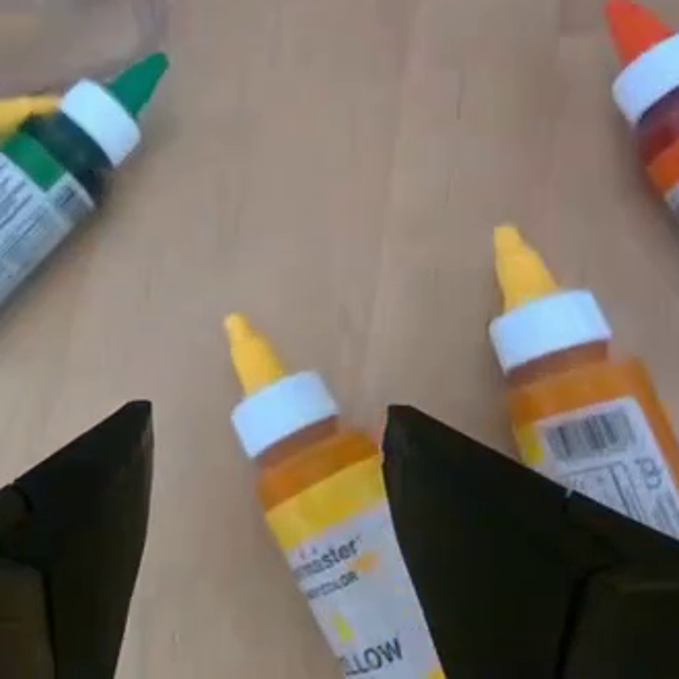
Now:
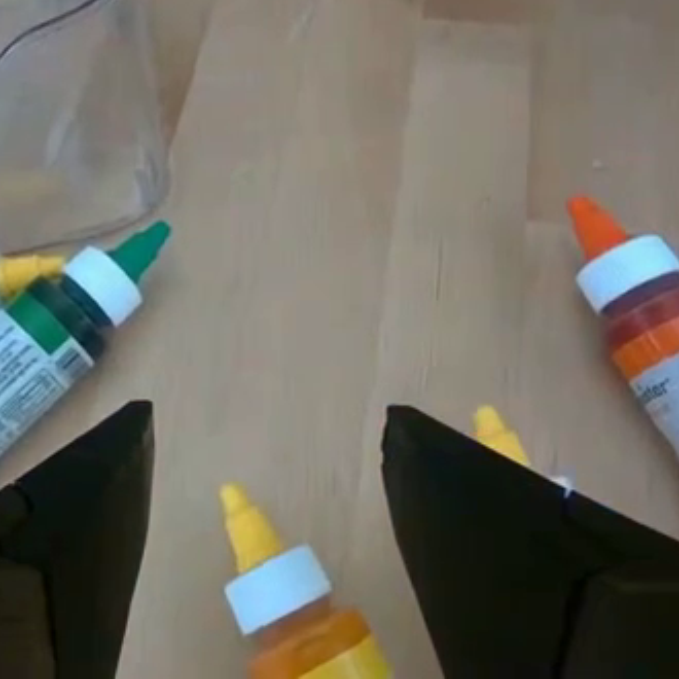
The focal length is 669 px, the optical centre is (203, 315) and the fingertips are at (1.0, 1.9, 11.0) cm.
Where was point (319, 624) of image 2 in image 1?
[325, 441]
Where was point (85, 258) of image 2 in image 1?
[80, 92]
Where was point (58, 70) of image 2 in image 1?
out of view
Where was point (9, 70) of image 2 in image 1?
out of view
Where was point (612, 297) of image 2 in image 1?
[649, 102]
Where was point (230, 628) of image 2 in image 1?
[237, 452]
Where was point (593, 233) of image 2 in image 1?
[632, 34]
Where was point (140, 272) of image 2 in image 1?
[139, 107]
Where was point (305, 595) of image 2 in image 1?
[311, 416]
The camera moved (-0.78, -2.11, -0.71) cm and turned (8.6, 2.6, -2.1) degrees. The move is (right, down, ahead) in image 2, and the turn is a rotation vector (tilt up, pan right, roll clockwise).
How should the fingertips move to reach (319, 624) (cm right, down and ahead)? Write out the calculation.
In image 1: (325, 441)
Lens distortion: small
With the camera's turn undone = (325, 441) rotated by (-8.6, -2.6, 2.1) degrees = (291, 552)
Parallax in y = 552 − 624 = -72 px
Pixels from centre = 552 − 315 = 237 px
Depth = (focal length × move down − pixels from centre × move ahead) ÷ parallax = (669 × (-2.11) − 237 × (-0.71)) ÷ (-72) = (-1411.59 − (-168.27)) ÷ (-72) = -1243.32 ÷ (-72) = 17.3 cm
Right of the camera = (x − centre x) × depth ÷ focal length = (319 − 203) × 17.3 ÷ 669 = 3.0 cm
Down from the camera = (y − centre y) × depth ÷ focal length = (624 − 315) × 17.3 ÷ 669 = 8.0 cm
Offset = (right, down, depth) − fingertips = (3.0, 8.0, 17.3) − (1.0, 1.9, 11.0) = (2.0, 6.1, 6.3) cm
Is that point where the fingertips would close? no
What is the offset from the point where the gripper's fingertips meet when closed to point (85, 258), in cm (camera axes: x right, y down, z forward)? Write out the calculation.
In image 1: (80, 92)
Lens distortion: small
With the camera's turn undone = (80, 92) rotated by (-8.6, -2.6, 2.1) degrees = (60, 193)
Parallax in y = 193 − 258 = -65 px
Pixels from centre = 193 − 315 = -122 px
Depth = (focal length × move down − pixels from centre × move ahead) ÷ parallax = (669 × (-2.11) − (-122) × (-0.71)) ÷ (-65) = (-1411.59 − 86.62) ÷ (-65) = -1498.21 ÷ (-65) = 23.0 cm
Right of the camera = (x − centre x) × depth ÷ focal length = (85 − 203) × 23.0 ÷ 669 = -4.1 cm
Down from the camera = (y − centre y) × depth ÷ focal length = (258 − 315) × 23.0 ÷ 669 = -2.0 cm
Offset = (right, down, depth) − fingertips = (-4.1, -2.0, 23.0) − (1.0, 1.9, 11.0) = (-5.1, -3.9, 12.0) cm
Is that point where the fingertips would close? no
